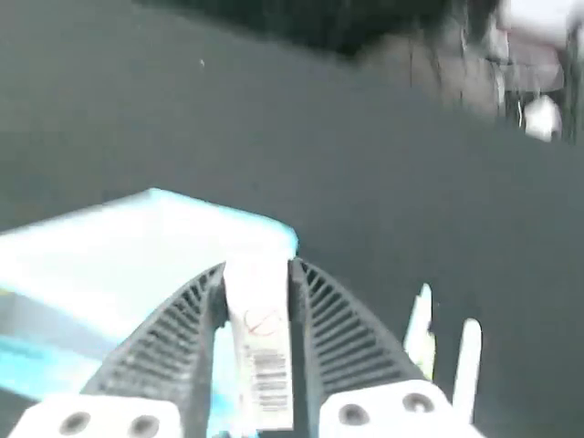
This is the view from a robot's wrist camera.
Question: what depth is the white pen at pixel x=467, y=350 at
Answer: 30.1 cm

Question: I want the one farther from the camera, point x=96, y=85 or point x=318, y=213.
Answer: point x=96, y=85

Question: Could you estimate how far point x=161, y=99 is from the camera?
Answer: 40.3 cm

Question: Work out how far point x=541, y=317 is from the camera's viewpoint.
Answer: 31.6 cm

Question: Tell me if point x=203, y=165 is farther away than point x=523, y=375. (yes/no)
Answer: yes

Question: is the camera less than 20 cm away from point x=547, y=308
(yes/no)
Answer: no

